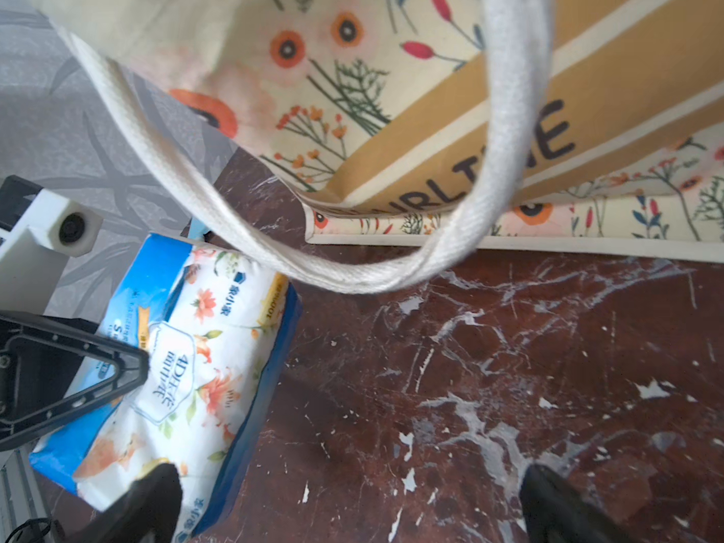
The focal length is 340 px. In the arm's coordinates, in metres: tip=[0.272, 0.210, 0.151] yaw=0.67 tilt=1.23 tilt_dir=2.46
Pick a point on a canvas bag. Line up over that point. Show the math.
Canvas bag: pixel (333, 68)
Going straight down, the gripper lands at: (490, 538)
Error right in the image ~ 0.021 m (measured in the arm's xy plane; from this camera angle, the point appears left of the landing spot)
Error up in the image ~ 0.128 m
Image right, in the arm's axes = (cos(yaw), sin(yaw)) = (cos(0.67), sin(0.67)) = (0.784, 0.621)
Image up, in the arm's axes = (-sin(yaw), cos(yaw)) = (-0.621, 0.784)
Move = error right * image right + error up * image up = 0.021 * (0.784, 0.621) + 0.128 * (-0.621, 0.784) = (-0.063, 0.113) m
Target = tip + move = (0.272, 0.210) + (-0.063, 0.113) = (0.209, 0.323) m
Length of the move = sqrt((-0.063)**2 + 0.113**2) = 0.129 m
Lined up already (within 0.02 m)? 0.129 >= 0.02, so no
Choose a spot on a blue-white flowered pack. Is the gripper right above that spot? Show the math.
Blue-white flowered pack: pixel (201, 304)
Going straight down, the gripper lands at: (490, 538)
Error right in the image ~ -0.086 m
Error up in the image ~ 0.085 m
Image right, in the arm's axes = (cos(yaw), sin(yaw)) = (cos(0.67), sin(0.67)) = (0.784, 0.621)
Image up, in the arm's axes = (-sin(yaw), cos(yaw)) = (-0.621, 0.784)
Move = error right * image right + error up * image up = -0.086 * (0.784, 0.621) + 0.085 * (-0.621, 0.784) = (-0.120, 0.013) m
Target = tip + move = (0.272, 0.210) + (-0.120, 0.013) = (0.152, 0.223) m
Length of the move = sqrt((-0.120)**2 + 0.013**2) = 0.121 m
Lined up (within 0.02 m)? 0.121 >= 0.02, so no
